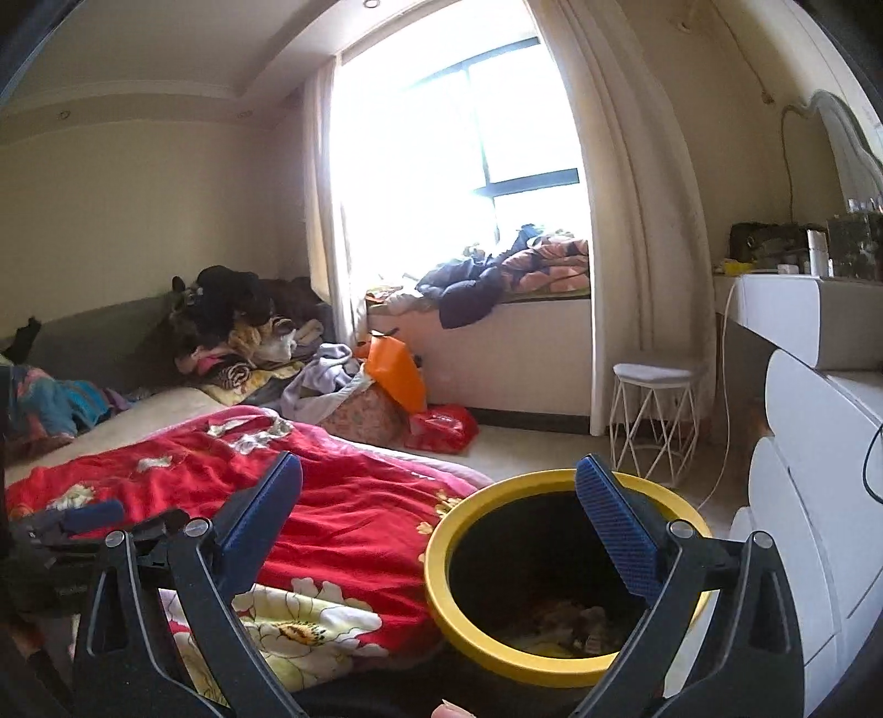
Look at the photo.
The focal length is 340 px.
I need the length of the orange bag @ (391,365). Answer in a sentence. I'd say 1.3 ft.
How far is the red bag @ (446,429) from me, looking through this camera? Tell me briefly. 5.3 ft, roughly.
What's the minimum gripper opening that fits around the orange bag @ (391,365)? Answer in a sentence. I'd estimate 0.7 ft.
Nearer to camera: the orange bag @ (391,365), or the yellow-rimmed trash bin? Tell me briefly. Closer: the yellow-rimmed trash bin
